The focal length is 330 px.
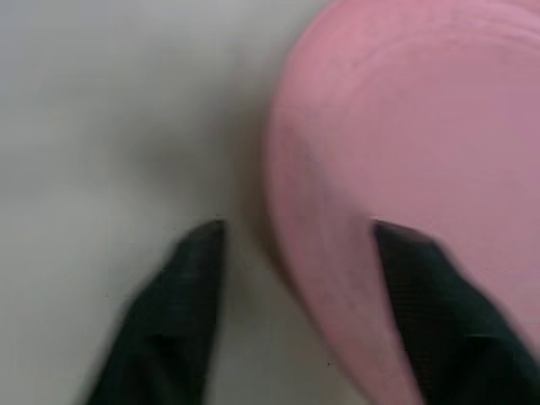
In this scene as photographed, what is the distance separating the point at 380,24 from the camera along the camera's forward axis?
5.34 inches

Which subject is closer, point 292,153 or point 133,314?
point 133,314

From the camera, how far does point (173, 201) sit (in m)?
0.102

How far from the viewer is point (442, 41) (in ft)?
0.478

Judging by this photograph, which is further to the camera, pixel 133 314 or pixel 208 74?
pixel 208 74

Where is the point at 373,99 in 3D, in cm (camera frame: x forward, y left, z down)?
(13.1, -4.1, -4.2)

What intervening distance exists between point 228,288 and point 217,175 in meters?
0.036

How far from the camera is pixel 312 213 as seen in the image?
108mm

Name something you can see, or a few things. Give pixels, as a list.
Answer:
- pink plate [421, 126]

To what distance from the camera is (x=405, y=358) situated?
0.264 feet

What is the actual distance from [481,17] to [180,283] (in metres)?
0.174

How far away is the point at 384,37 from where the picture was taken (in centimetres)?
13.7

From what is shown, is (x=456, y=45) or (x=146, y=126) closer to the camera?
(x=146, y=126)

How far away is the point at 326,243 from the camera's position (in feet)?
0.349

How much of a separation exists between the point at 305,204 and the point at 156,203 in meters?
0.046

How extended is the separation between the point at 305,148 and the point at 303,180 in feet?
0.039

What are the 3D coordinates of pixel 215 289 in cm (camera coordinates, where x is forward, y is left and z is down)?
(8.7, 1.4, 2.2)

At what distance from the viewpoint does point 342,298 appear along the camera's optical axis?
100 millimetres
